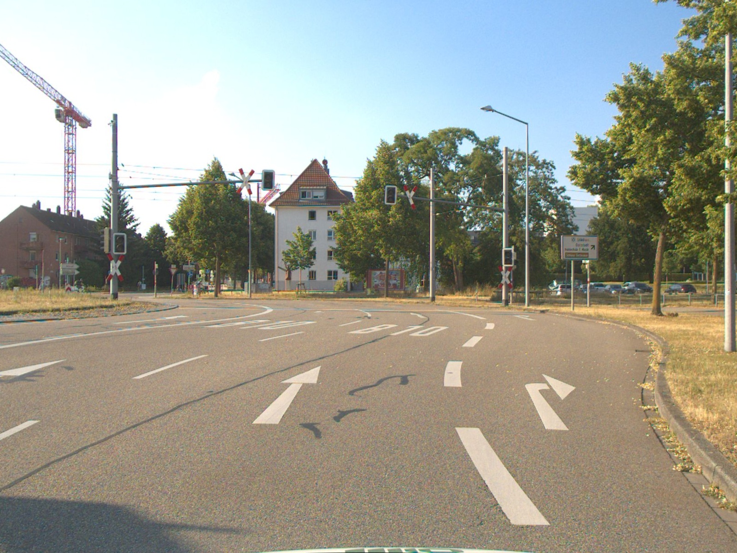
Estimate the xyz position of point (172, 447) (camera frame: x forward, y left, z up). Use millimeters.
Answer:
(6793, 1790, -1485)

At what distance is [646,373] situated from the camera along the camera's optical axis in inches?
485

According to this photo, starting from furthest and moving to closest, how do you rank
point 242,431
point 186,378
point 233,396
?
point 186,378 > point 233,396 > point 242,431

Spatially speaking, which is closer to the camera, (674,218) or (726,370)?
(726,370)

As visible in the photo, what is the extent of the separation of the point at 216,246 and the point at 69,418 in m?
63.0

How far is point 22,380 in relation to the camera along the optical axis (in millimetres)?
10558

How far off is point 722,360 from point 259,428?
910 centimetres

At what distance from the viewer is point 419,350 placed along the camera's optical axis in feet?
50.3

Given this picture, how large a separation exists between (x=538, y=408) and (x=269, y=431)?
3342mm

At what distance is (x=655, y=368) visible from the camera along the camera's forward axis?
12.9 metres

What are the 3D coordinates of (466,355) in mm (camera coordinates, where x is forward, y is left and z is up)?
(14419, -1903, -1463)

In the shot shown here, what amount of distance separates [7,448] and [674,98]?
17439mm

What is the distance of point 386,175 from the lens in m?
55.3

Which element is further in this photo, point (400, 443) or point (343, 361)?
point (343, 361)

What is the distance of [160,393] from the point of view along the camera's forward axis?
9.54 metres

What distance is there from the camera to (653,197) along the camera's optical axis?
29.0 metres

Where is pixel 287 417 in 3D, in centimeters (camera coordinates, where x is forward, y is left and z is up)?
(809, 88, -146)

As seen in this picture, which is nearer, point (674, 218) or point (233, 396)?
point (233, 396)

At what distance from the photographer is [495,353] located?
14.9m

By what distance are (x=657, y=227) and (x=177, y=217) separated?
45.9 m

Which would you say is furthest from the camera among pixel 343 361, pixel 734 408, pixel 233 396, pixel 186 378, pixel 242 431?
pixel 343 361

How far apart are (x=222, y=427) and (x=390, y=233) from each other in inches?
1888

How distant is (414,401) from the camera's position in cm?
921
